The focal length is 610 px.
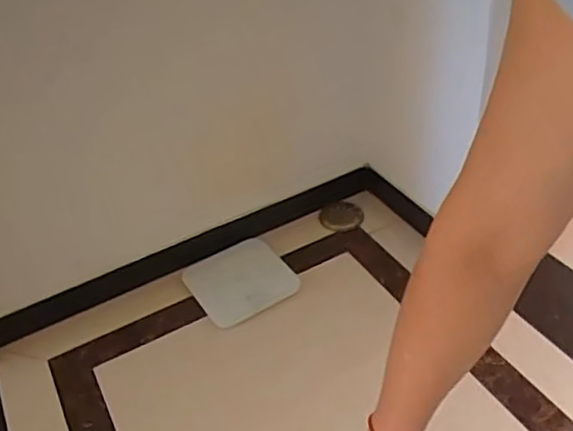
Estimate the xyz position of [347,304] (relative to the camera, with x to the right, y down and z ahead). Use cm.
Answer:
(17.8, 26.0, 179.0)

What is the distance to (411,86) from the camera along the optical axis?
5.692ft

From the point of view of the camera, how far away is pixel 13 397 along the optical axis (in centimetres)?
152.9

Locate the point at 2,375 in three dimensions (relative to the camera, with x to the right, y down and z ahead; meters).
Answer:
(-0.724, 0.409, 1.566)

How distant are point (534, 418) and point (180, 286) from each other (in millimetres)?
983

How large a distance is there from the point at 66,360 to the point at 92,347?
70 millimetres

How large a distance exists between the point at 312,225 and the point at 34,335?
0.888 meters

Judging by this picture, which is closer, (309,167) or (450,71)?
(450,71)

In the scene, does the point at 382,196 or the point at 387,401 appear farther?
the point at 382,196

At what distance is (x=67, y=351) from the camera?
5.390ft

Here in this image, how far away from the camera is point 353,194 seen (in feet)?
6.596

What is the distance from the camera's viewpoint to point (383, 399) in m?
0.512

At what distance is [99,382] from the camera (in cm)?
154.9

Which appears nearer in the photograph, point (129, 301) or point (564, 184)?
point (564, 184)

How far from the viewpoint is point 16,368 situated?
62.39 inches

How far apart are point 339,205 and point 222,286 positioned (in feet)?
1.579

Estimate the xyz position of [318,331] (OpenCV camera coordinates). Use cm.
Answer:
(9.2, 33.3, 177.1)

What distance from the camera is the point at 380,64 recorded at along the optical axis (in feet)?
5.260

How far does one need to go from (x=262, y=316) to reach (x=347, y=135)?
1.943 ft

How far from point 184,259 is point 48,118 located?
55.9cm

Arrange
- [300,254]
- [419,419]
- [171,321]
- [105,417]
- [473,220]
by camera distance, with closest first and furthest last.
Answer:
[473,220] < [419,419] < [105,417] < [171,321] < [300,254]

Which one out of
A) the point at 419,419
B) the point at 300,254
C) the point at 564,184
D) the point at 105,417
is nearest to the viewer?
the point at 564,184

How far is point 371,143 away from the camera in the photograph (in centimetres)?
190.6
